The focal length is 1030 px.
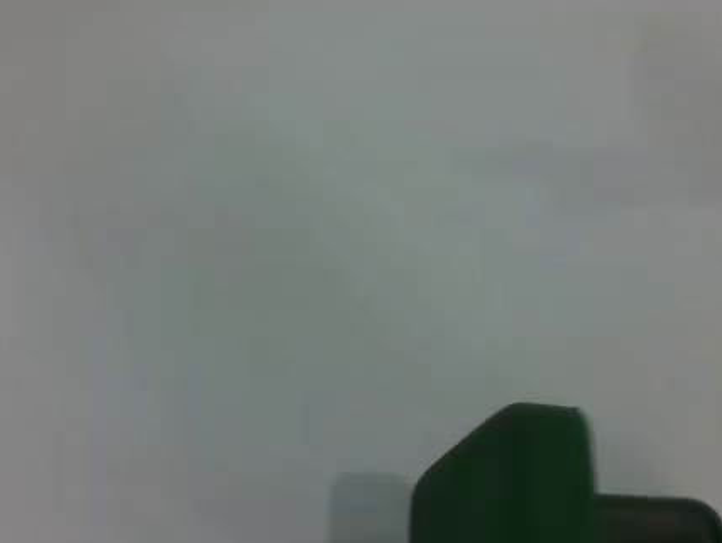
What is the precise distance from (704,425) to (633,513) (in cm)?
4.1

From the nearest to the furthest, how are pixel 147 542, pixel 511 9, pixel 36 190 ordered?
pixel 147 542 → pixel 36 190 → pixel 511 9

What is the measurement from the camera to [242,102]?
1.122 feet

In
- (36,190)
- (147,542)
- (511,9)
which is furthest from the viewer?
(511,9)

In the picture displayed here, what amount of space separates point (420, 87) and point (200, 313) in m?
0.112

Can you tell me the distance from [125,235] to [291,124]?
67 mm

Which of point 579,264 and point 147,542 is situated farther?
point 579,264

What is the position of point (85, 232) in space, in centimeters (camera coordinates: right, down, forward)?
(-8.4, -1.2, 31.3)

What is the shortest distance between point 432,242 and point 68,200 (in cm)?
11.4

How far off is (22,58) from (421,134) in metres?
0.134

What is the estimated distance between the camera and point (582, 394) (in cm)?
30.3

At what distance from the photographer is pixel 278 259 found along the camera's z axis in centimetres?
31.5

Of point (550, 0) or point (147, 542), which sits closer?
point (147, 542)

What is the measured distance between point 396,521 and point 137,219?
4.79 inches

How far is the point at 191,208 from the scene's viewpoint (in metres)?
0.320

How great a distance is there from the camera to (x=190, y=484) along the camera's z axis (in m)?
0.278

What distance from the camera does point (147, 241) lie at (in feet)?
1.028

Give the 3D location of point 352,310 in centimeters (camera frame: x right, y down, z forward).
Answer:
(-0.3, 1.2, 30.9)

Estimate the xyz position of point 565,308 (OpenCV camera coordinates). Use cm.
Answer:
(6.2, 1.1, 31.6)

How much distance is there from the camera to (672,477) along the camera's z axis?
11.55 inches

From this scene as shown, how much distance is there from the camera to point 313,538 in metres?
0.275

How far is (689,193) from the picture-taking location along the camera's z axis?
341 mm

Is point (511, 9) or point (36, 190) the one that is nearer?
point (36, 190)
